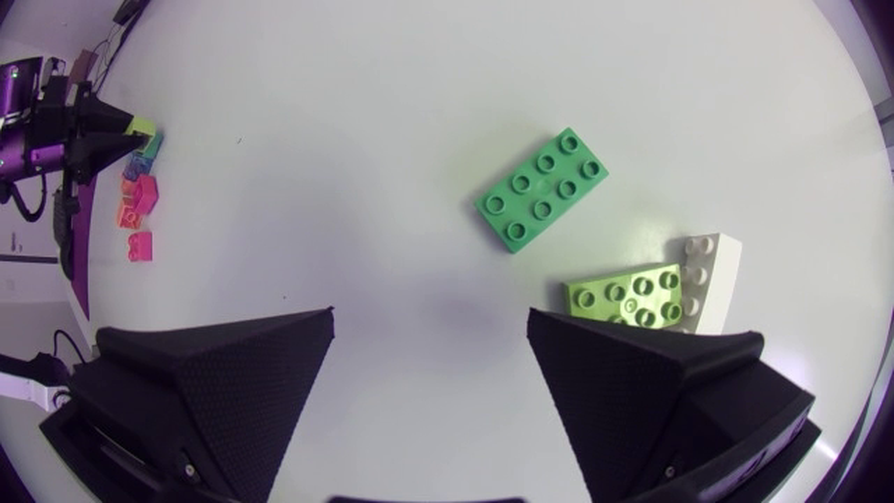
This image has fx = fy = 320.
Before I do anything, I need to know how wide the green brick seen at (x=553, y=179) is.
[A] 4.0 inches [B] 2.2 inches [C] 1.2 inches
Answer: C
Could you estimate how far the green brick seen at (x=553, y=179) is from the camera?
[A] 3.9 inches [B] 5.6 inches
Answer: B
